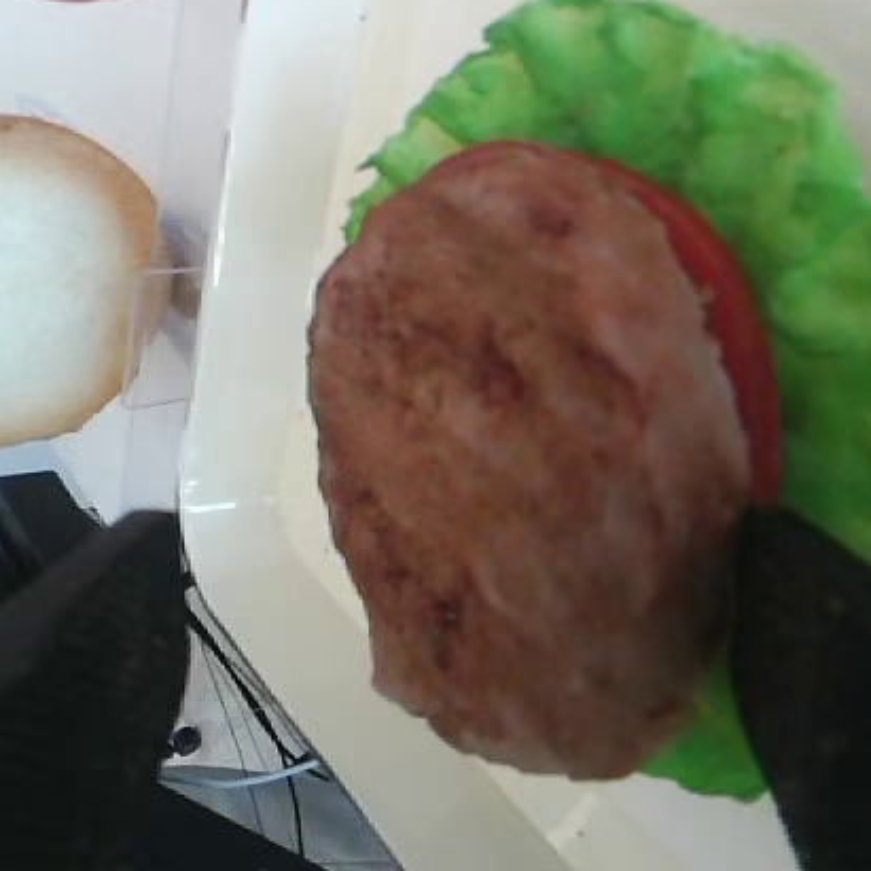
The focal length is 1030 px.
- Robot, how far are your fingertips from the patty at pixel (522,503)?
- The gap is 0.4 inches.
- How far should the hand move laterally to line up with the tomato slice at pixel (734,321)?
- Approximately 1.4 inches right.
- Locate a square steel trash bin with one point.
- This photo doesn't show any square steel trash bin.
